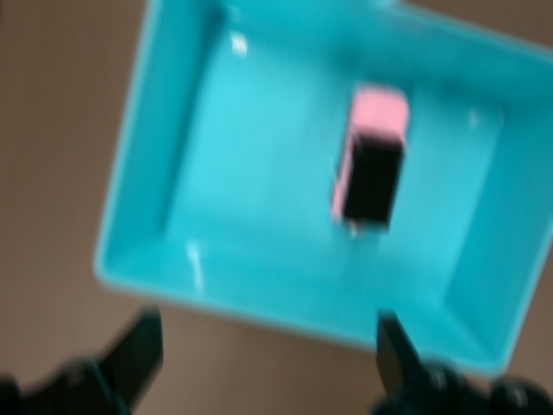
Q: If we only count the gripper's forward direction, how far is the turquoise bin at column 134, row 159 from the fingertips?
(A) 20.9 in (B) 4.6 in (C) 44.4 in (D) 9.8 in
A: B
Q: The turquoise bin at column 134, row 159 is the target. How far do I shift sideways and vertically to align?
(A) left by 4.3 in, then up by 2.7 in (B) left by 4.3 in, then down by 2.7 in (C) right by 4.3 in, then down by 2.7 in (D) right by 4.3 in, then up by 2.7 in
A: A
